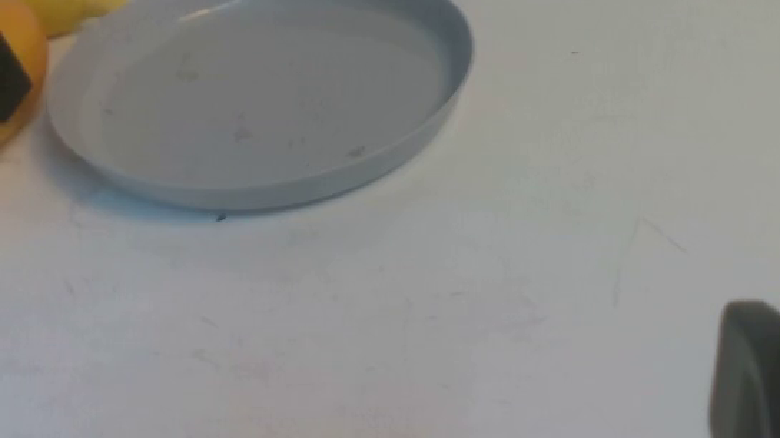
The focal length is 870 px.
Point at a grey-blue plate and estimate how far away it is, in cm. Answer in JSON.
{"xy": [259, 82], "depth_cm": 41.9}
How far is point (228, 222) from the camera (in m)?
0.350
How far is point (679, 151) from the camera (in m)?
0.379
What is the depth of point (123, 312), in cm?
31.5
